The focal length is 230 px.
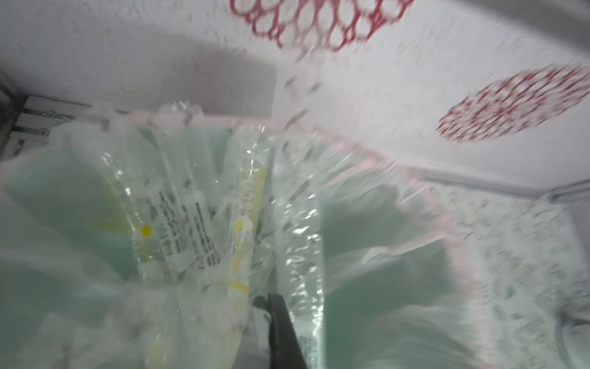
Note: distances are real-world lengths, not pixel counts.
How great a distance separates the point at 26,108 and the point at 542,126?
80.6 centimetres

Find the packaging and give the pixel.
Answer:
[182, 229]

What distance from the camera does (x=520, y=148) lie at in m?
0.473

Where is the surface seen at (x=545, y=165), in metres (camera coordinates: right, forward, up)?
(0.533, 0.547, 0.039)

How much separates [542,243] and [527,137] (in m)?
0.279

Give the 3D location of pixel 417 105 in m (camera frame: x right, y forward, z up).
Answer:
(0.173, 0.344, 0.107)

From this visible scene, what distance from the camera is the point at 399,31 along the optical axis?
236 mm

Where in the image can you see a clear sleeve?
(299,251)

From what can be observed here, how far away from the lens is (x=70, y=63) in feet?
0.832

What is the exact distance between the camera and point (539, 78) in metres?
0.311

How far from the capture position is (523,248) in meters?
0.543

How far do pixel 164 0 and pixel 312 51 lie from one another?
15.1cm

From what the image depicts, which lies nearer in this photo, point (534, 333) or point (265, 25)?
point (265, 25)

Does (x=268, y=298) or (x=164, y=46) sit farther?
(x=164, y=46)

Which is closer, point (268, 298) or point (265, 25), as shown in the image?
point (268, 298)

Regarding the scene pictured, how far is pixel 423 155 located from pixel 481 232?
0.195 metres

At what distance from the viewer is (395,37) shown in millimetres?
242

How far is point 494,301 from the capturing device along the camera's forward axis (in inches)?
18.52

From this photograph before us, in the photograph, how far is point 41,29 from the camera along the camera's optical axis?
0.213 meters
